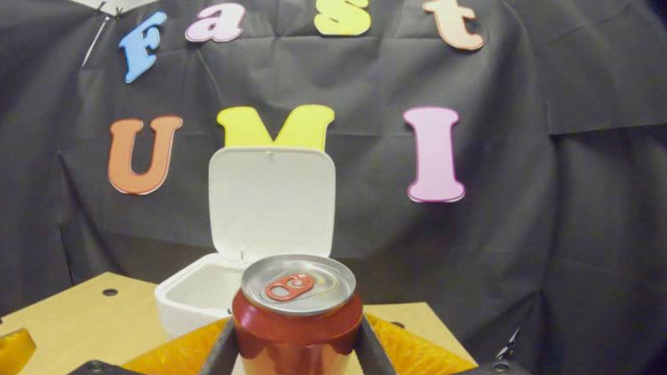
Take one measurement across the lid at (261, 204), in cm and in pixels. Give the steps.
Actual span ≈ 19.8 cm
Opposite edges: (209, 204), (334, 204)
Apparent span = 334 - 209 = 125 px
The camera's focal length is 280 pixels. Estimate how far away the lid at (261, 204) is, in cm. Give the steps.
Depth = focal length * actual span / apparent span = 280 * 19.8 / 125 = 44.4 cm
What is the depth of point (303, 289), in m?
0.116
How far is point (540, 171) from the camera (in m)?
0.627
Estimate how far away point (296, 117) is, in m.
0.783
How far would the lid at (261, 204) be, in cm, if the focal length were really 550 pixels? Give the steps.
Depth = focal length * actual span / apparent span = 550 * 19.8 / 125 = 87.1 cm
